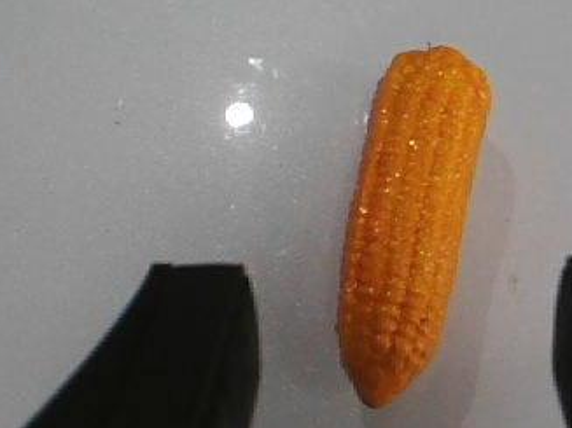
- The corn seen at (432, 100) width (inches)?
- 1.6 in
